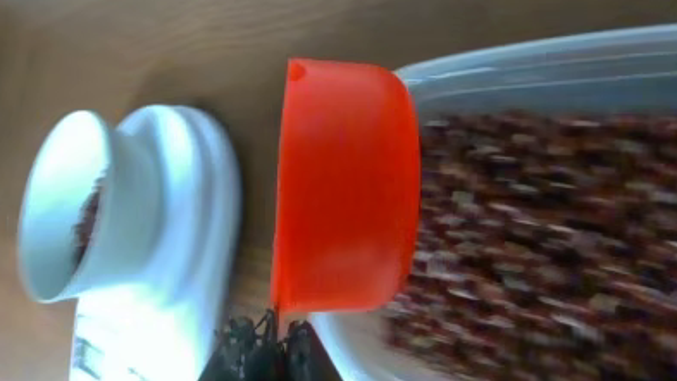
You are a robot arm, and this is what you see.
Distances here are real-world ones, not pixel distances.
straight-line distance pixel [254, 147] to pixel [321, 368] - 11 in
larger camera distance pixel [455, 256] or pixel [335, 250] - Pixel [455, 256]
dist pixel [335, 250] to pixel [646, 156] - 4 in
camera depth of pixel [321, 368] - 3 in
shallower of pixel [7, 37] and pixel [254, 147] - Pixel [254, 147]
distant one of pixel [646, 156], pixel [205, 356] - Pixel [205, 356]
